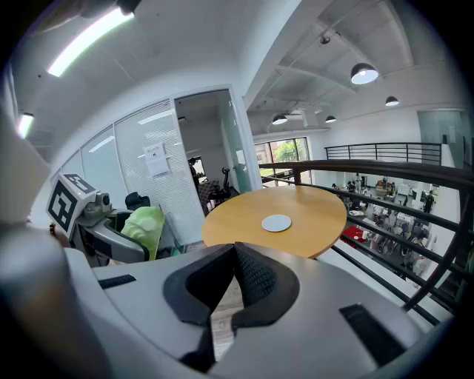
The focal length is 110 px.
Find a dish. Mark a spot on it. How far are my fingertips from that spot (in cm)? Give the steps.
Where the fingertips would meet: at (229, 240), depth ≈ 10.7 cm
Dish: at (277, 223), depth ≈ 54.6 cm
Forward = object depth − fingertip depth = 54.6 − 10.7 = 43.9 cm
Right of the fingertips ≈ 21.7 cm
Down from the fingertips ≈ 13.1 cm
Straight-line distance = √(forward² + right² + down²) = √(43.9² + 21.7² + 13.1²) = 50.7 cm
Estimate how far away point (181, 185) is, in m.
1.545
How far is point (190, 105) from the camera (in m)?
2.983
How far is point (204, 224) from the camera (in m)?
0.755
